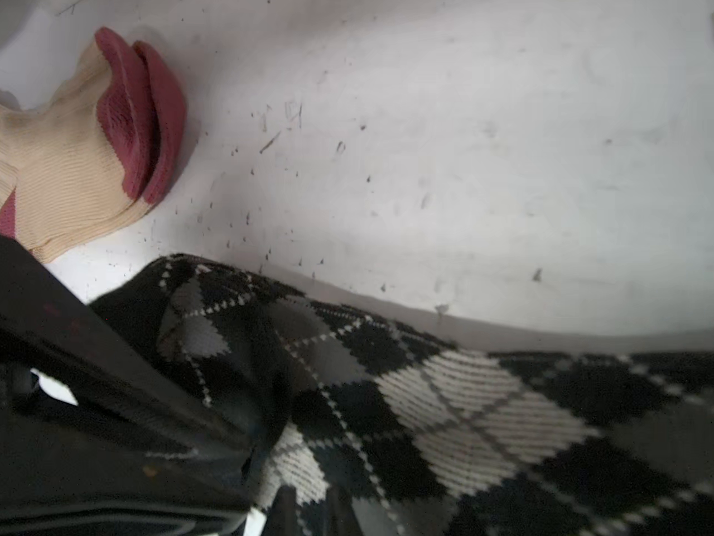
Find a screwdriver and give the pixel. Screwdriver not visible.
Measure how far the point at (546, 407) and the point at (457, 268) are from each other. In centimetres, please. 3.9
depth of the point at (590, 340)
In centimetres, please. 9.7
